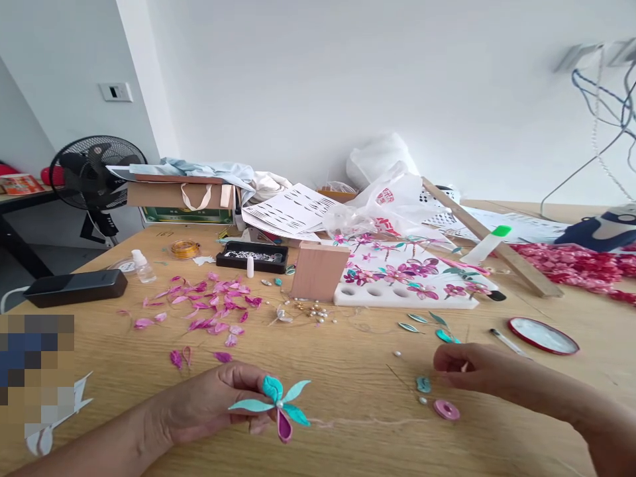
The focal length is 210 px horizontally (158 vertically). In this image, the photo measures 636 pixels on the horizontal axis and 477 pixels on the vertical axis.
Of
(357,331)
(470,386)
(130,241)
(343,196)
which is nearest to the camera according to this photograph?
(470,386)

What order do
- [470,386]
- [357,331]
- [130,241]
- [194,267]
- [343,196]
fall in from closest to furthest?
[470,386] → [357,331] → [194,267] → [130,241] → [343,196]

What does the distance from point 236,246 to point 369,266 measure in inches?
13.16

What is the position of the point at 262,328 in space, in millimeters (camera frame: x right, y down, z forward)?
(-89, 192, 323)

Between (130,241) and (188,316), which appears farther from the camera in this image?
(130,241)

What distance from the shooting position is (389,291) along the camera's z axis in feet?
1.468

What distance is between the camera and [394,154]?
96.5cm

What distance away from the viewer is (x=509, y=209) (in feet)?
4.186

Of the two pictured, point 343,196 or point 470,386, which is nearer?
point 470,386

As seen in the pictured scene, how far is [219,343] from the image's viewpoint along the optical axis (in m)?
0.280

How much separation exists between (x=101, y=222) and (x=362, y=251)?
123.5cm

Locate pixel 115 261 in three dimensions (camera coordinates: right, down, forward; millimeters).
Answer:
(-474, 74, 384)

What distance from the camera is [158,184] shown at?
49.0 cm

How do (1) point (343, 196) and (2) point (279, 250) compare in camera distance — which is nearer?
(2) point (279, 250)

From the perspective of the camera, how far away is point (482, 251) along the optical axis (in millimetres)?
640

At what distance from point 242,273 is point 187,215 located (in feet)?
1.250

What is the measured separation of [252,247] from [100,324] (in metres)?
0.356

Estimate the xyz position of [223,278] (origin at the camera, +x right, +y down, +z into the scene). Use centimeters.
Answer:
(-19.8, 11.4, 40.1)

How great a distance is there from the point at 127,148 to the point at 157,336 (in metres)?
0.979

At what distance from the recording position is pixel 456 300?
1.515 ft

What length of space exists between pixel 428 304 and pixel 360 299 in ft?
0.406

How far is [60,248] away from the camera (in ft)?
4.308

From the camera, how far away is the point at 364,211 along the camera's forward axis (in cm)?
65.6
